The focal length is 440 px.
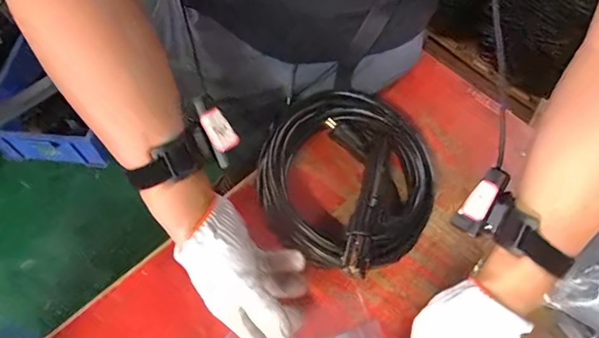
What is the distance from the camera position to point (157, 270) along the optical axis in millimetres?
533

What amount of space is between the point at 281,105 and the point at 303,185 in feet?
0.454

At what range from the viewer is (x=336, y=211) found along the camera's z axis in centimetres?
58.3

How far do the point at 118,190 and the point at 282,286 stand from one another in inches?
44.73

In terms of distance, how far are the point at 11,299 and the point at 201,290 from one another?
1096mm

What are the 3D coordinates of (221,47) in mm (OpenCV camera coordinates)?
(-106, -165, 606)

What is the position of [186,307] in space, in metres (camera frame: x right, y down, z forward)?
(-0.131, 0.161, 0.515)

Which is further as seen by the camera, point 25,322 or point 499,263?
point 25,322

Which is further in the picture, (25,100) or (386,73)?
(25,100)

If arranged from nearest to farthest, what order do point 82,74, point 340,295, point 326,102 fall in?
point 82,74 → point 340,295 → point 326,102

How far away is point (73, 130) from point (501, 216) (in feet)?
4.840

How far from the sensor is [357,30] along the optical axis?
548 millimetres

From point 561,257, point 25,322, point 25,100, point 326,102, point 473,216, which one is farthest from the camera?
point 25,100

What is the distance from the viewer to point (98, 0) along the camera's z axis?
0.332 m

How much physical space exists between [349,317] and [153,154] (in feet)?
0.972

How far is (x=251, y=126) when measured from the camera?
28.98 inches

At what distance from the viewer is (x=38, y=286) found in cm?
127.6

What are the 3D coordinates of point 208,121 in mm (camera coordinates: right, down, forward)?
(-84, -44, 409)

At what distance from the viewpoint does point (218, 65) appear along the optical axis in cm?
64.0

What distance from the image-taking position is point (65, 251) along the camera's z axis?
1.346 meters

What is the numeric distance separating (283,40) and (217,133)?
193mm

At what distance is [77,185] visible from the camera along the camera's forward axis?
144.2cm
